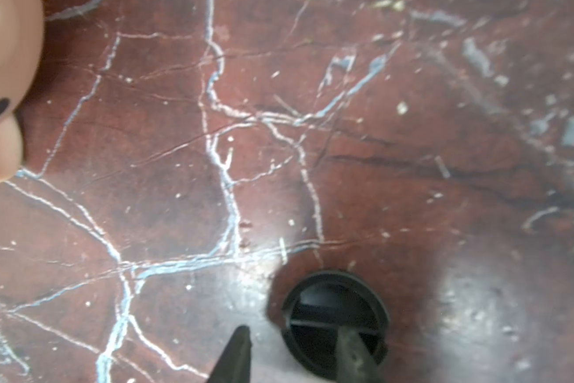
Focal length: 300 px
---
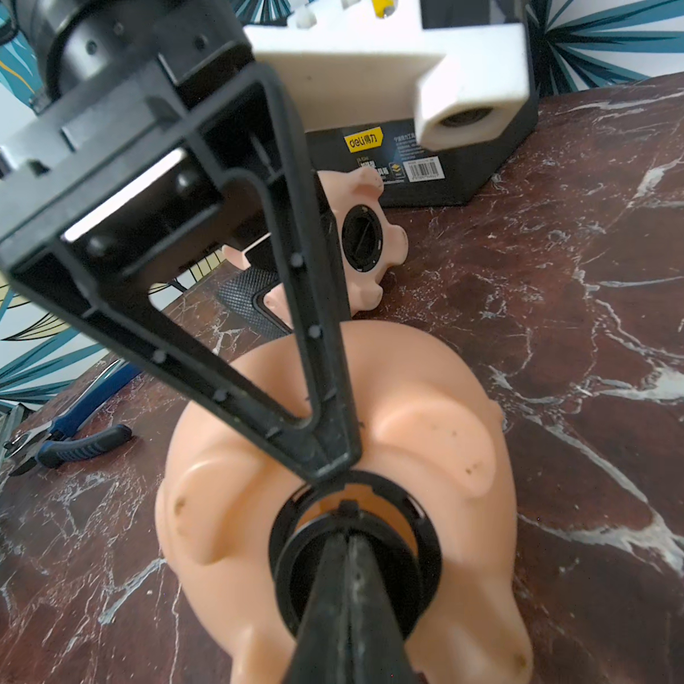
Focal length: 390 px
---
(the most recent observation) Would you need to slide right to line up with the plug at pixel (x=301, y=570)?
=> No
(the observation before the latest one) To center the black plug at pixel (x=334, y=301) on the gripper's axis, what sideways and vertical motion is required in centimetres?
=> right: 1.4, then up: 0.7
